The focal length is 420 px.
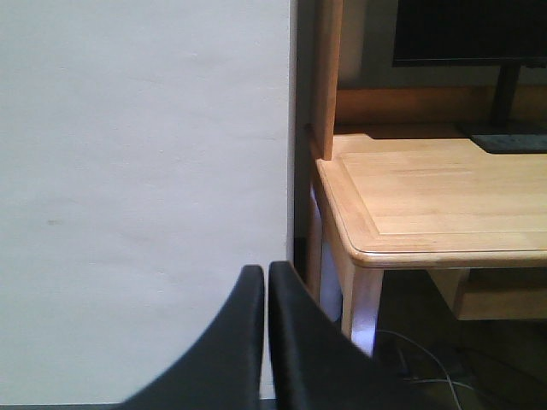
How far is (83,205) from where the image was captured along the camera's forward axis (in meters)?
0.804

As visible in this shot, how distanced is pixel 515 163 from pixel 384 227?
0.351 m

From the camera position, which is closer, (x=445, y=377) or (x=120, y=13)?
(x=120, y=13)

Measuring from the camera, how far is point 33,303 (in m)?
0.902

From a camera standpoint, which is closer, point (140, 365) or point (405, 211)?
point (405, 211)

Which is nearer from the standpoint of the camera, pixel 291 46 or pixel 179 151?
pixel 291 46

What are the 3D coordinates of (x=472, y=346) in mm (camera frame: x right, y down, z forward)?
(637, 490, 1312)

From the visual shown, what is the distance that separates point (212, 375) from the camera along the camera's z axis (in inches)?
2.65

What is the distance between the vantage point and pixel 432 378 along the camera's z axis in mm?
1213

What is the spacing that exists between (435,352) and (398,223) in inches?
36.17

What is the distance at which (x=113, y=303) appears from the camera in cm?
90.3

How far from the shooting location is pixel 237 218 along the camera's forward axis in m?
0.822

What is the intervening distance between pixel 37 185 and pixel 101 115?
0.627 ft

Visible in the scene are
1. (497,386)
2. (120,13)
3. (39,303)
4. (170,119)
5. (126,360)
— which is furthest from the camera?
(497,386)

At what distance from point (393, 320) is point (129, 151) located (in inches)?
41.53

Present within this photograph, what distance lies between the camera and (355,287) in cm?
55.0

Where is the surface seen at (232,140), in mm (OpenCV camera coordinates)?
(-56, -83, 753)

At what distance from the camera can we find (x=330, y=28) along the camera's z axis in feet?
2.304

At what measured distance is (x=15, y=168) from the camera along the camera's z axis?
76.9 cm

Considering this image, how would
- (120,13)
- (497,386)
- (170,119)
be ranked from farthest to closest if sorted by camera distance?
(497,386), (170,119), (120,13)

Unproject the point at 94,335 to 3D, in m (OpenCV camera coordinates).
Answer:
(-0.374, 0.326, 0.938)

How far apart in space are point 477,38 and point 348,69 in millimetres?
274

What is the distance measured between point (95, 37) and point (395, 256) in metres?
0.558
